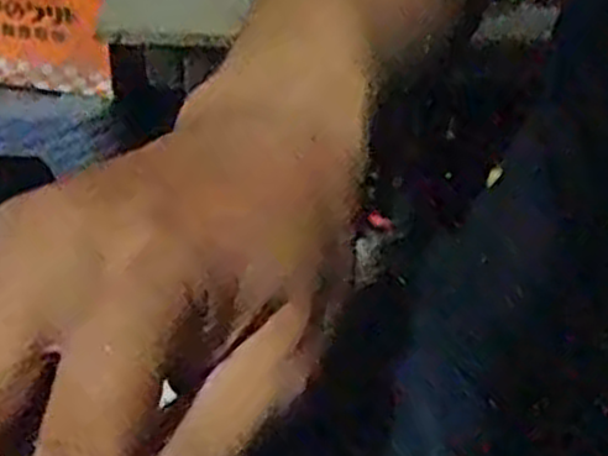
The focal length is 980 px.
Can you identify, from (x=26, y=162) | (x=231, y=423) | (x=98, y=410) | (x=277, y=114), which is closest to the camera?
(x=98, y=410)

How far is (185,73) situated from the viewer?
0.605 m

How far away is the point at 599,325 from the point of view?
37.1 cm

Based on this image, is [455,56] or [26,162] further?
[26,162]

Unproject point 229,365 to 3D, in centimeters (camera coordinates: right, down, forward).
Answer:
(-1.7, 3.1, 21.8)

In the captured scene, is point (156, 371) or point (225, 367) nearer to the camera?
point (156, 371)

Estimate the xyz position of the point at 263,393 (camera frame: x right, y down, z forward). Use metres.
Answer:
(-0.009, 0.037, 0.217)

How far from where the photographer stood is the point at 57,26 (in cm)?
81.9

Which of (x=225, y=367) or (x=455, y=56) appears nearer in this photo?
(x=225, y=367)

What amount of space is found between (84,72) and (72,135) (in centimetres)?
5.6

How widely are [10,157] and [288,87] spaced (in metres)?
0.635

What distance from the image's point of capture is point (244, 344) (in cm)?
21.9

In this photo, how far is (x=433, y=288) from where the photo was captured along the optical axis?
371 millimetres

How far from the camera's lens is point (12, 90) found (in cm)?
85.7

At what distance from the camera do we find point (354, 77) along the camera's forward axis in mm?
290

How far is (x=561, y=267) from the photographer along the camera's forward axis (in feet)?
1.237

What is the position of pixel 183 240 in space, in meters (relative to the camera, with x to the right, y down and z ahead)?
(-0.025, 0.003, 0.204)

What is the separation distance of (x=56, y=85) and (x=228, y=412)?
0.694 metres

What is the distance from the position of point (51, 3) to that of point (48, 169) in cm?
14.9

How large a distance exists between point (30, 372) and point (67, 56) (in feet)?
2.200

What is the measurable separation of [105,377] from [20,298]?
3.0cm

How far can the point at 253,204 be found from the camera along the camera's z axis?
226mm

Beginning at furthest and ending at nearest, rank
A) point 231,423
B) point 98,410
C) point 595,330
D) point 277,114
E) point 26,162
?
point 26,162 → point 595,330 → point 277,114 → point 231,423 → point 98,410
